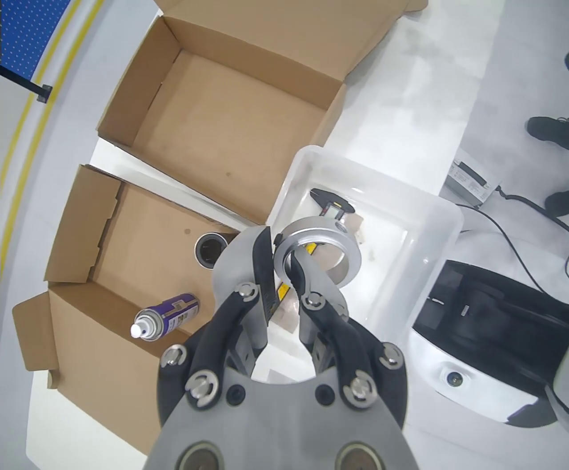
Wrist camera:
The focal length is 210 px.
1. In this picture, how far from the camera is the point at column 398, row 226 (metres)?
about 0.318m
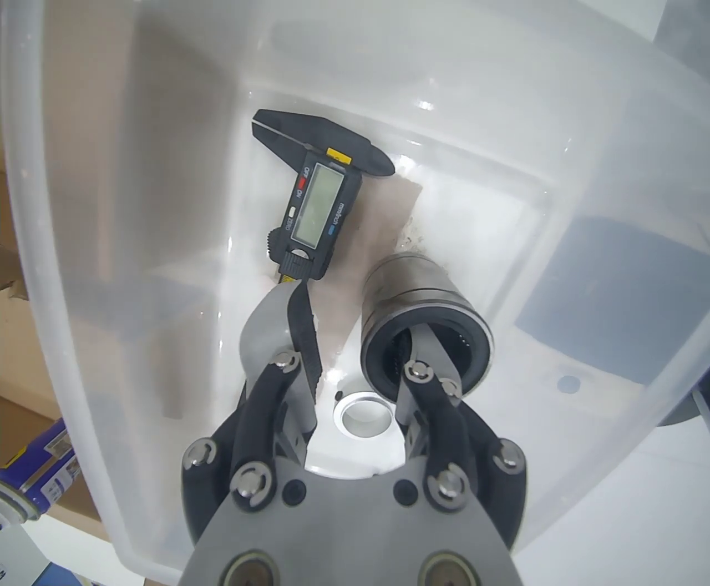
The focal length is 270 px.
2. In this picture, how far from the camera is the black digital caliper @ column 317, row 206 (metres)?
about 0.135m
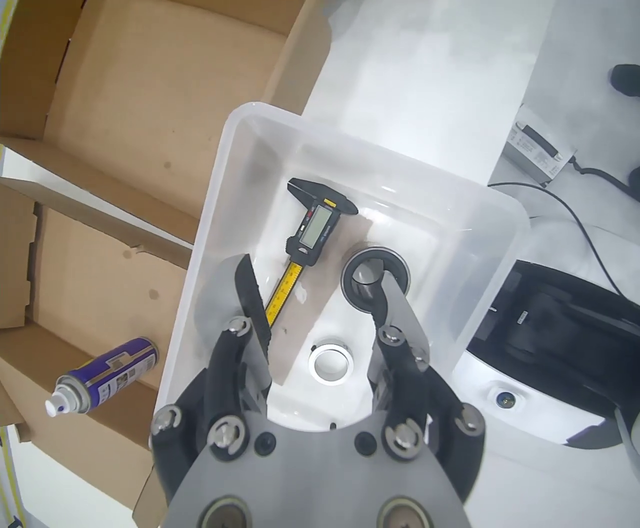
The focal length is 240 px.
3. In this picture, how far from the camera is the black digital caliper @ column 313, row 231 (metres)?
about 0.231m
